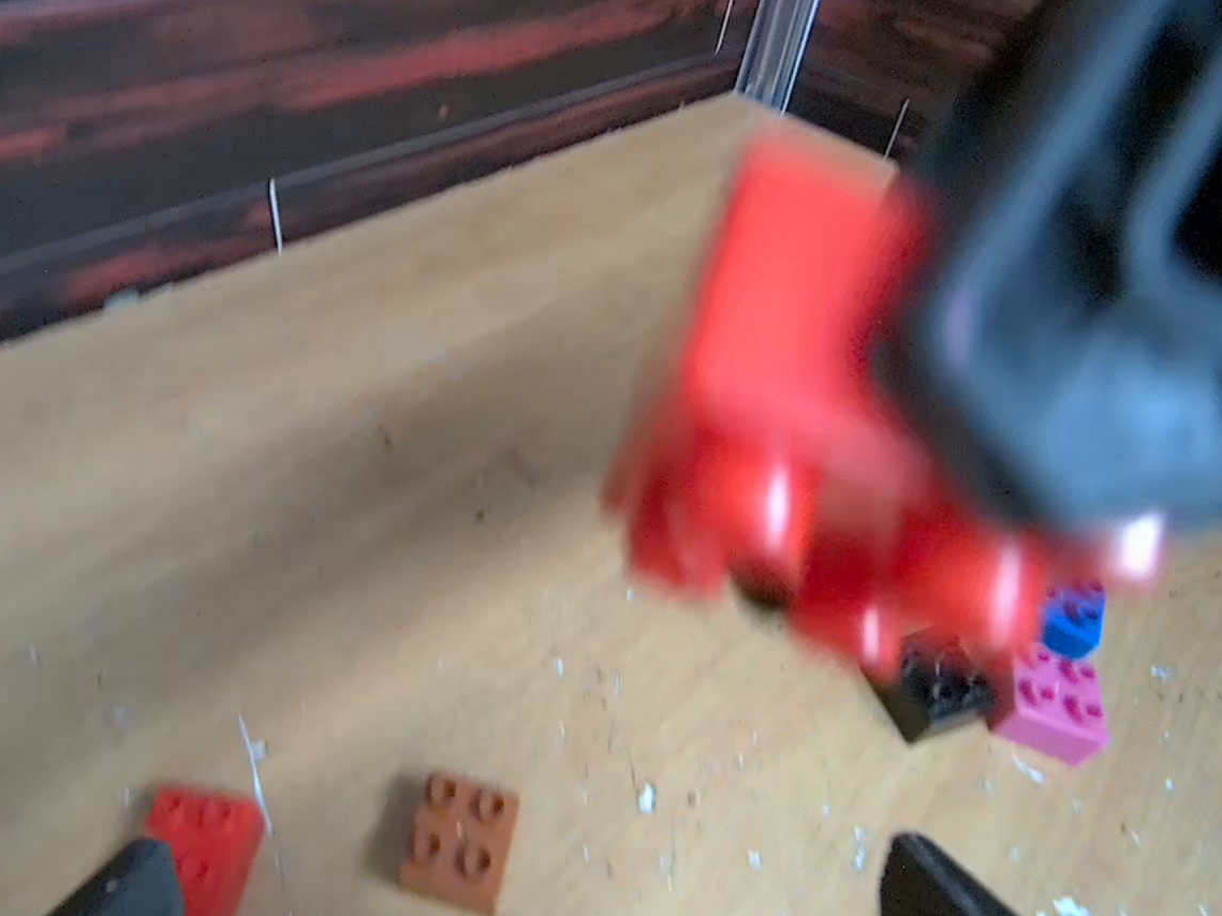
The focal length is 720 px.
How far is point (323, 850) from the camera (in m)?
0.238
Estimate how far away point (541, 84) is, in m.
0.539
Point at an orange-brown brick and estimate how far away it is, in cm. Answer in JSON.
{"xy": [458, 858], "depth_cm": 22.1}
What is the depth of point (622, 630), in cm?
30.0
